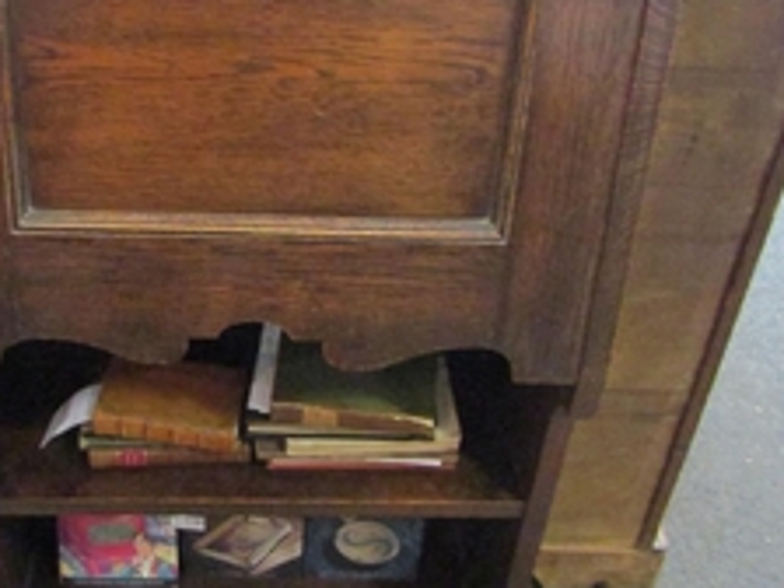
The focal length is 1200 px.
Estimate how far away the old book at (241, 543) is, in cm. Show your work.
Edges: (191, 547), (304, 547)
Actual span ≈ 13.0 cm
Span in the image = 304 − 191 = 113 px
Depth = focal length × actual span ÷ span in the image = 1200 × 13.0 ÷ 113 = 138.1 cm
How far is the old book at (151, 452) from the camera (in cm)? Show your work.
Edges: (80, 450), (249, 460)
Actual span ≈ 16.2 cm
Span in the image = √((249 − 80)² + (460 − 450)²) = 169 px
Depth = focal length × actual span ÷ span in the image = 1200 × 16.2 ÷ 169 = 115.0 cm
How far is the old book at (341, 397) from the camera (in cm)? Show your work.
Edges: (250, 378), (437, 413)
Actual span ≈ 18.2 cm
Span in the image = √((437 − 250)² + (413 − 378)²) = 190 px
Depth = focal length × actual span ÷ span in the image = 1200 × 18.2 ÷ 190 = 114.9 cm
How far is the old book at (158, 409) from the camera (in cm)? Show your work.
Edges: (97, 395), (241, 413)
Actual span ≈ 14.1 cm
Span in the image = √((241 − 97)² + (413 − 395)²) = 145 px
Depth = focal length × actual span ÷ span in the image = 1200 × 14.1 ÷ 145 = 116.7 cm
